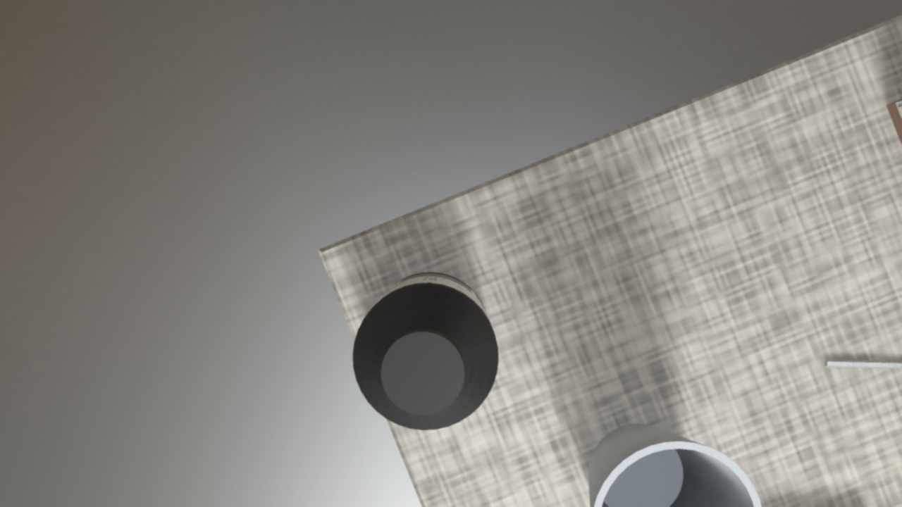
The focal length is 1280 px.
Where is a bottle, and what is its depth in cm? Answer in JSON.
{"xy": [426, 353], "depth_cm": 45.8}
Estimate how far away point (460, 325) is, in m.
0.491
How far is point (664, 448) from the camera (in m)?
0.521
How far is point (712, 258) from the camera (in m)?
0.630
